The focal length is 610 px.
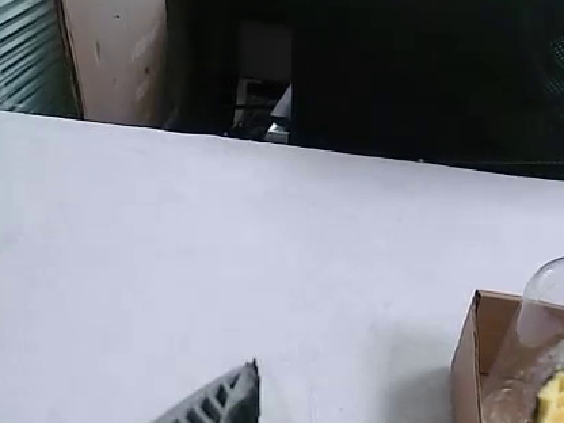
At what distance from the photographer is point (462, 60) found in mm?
657

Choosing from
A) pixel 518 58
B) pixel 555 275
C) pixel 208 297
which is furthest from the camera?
pixel 518 58

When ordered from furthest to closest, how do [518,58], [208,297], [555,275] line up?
1. [518,58]
2. [208,297]
3. [555,275]

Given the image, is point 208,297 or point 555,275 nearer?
point 555,275

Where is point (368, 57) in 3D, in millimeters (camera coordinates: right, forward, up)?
(93, 668, 165)

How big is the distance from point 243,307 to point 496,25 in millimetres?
416

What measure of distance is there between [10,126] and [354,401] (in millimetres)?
445

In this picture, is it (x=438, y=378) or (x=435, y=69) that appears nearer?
(x=438, y=378)

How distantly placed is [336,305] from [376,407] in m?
0.09

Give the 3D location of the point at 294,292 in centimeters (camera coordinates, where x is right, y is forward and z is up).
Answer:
(0.9, 42.4, -5.6)

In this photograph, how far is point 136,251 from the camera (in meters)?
0.46

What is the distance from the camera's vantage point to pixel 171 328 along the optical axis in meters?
0.39

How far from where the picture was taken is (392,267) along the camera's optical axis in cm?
44.9

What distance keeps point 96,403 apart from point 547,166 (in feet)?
1.92

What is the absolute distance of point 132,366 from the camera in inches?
14.35

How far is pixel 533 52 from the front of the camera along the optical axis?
64.3 cm

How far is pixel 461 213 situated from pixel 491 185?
2.20 inches

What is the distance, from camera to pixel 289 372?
364 mm

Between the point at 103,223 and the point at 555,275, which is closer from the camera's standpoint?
the point at 555,275

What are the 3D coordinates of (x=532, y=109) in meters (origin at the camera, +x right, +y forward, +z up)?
(0.279, 0.683, 0.114)

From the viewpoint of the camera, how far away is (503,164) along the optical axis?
0.72 metres

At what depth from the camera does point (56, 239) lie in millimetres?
466

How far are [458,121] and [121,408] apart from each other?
510 mm
